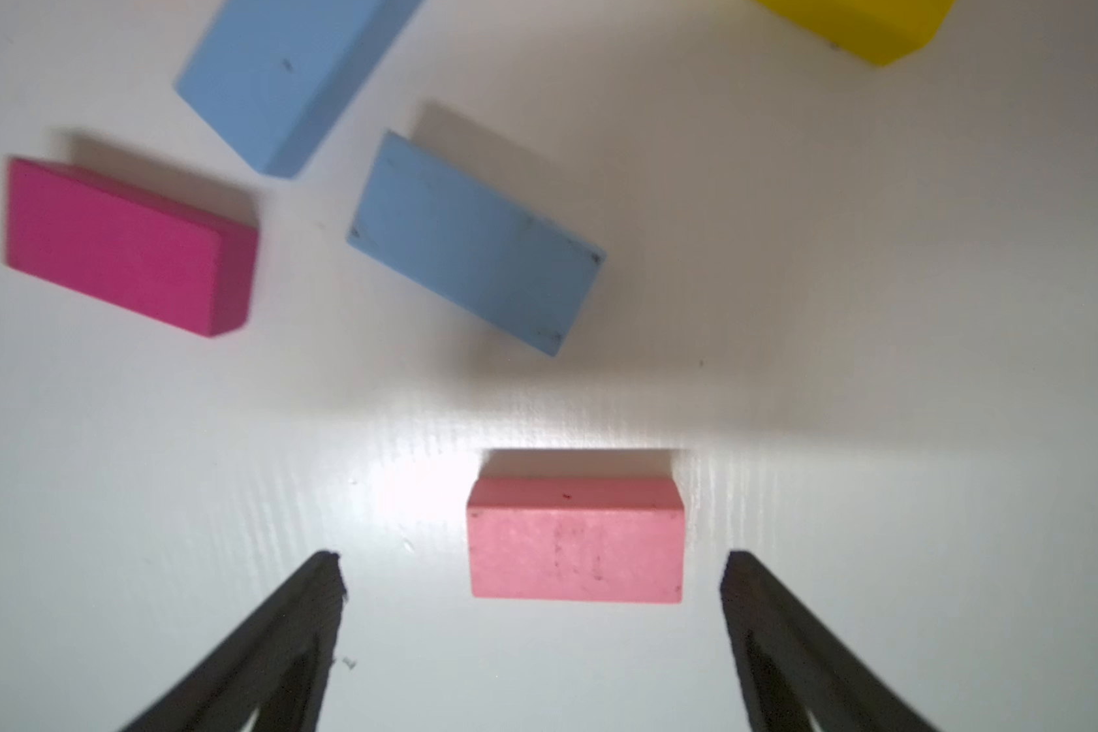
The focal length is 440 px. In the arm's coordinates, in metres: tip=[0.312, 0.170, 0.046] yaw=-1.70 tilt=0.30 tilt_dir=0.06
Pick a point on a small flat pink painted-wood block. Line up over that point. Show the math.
Small flat pink painted-wood block: at (576, 538)
Going straight down, the gripper lands at: (532, 518)
Error right in the image ≈ 0.013 m
Error up in the image ≈ -0.004 m
Image right, in the arm's axes = (cos(yaw), sin(yaw)) = (cos(-1.70), sin(-1.70)) = (-0.129, -0.992)
Image up, in the arm's axes = (-sin(yaw), cos(yaw)) = (0.992, -0.129)
Move = error right · image right + error up · image up = 0.013 · (-0.129, -0.992) + (-0.004) · (0.992, -0.129) = (-0.006, -0.012) m
New position = tip + move = (0.312, 0.170) + (-0.006, -0.012) = (0.306, 0.158) m
Distance to move = √((-0.006)² + (-0.012)²) = 0.013 m
Lined up before the move (within 0.02 m)? 0.013 < 0.02, so yes
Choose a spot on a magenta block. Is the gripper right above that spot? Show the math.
Magenta block: at (125, 246)
Going straight down, the gripper lands at: (532, 518)
Error right in the image ≈ -0.107 m
Error up in the image ≈ 0.068 m
Image right, in the arm's axes = (cos(yaw), sin(yaw)) = (cos(-1.70), sin(-1.70)) = (-0.129, -0.992)
Image up, in the arm's axes = (-sin(yaw), cos(yaw)) = (0.992, -0.129)
Move = error right · image right + error up · image up = -0.107 · (-0.129, -0.992) + 0.068 · (0.992, -0.129) = (0.081, 0.097) m
New position = tip + move = (0.312, 0.170) + (0.081, 0.097) = (0.393, 0.267) m
Distance to move = √(0.081² + 0.097²) = 0.126 m
Lined up (within 0.02 m)? 0.126 ≥ 0.02, so no
